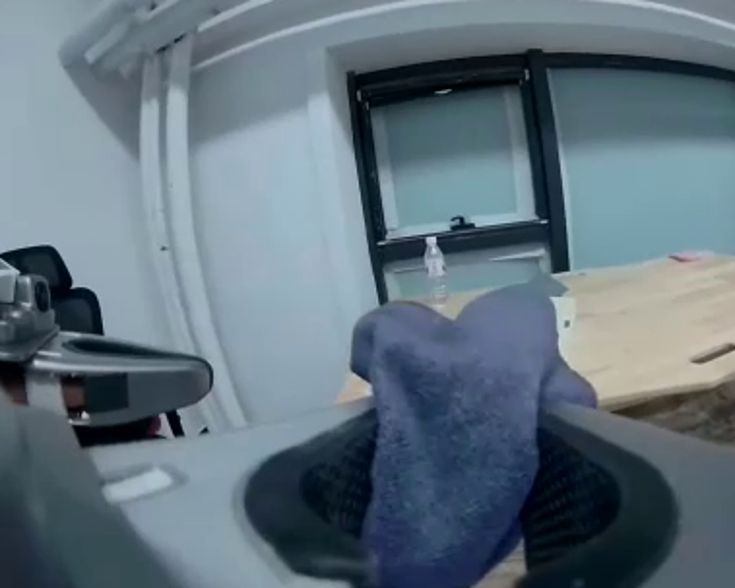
Work out whether pixel <431, 20> or the cloth near <452, 418> is the more distant one. -> pixel <431, 20>
Depth reading at the table near <695, 309>, in cm? -> around 41.7 centimeters
Work out whether pixel <439, 22> or pixel <258, 224> is the more distant one. -> pixel <258, 224>
Distance, pixel <439, 22> to the table near <695, 309>, in cm? -> around 134.4 centimeters
what depth is pixel <518, 51> at
Give it in cm. -> around 98.9 centimeters
Less than 30 centimeters between the lens and pixel <718, 183>? -> no
What is the depth value of pixel <307, 2>, in cm? -> around 93.5 centimeters
Give me the range from the camera to pixel <518, 243>. Give it in cm. -> around 128.2 centimeters
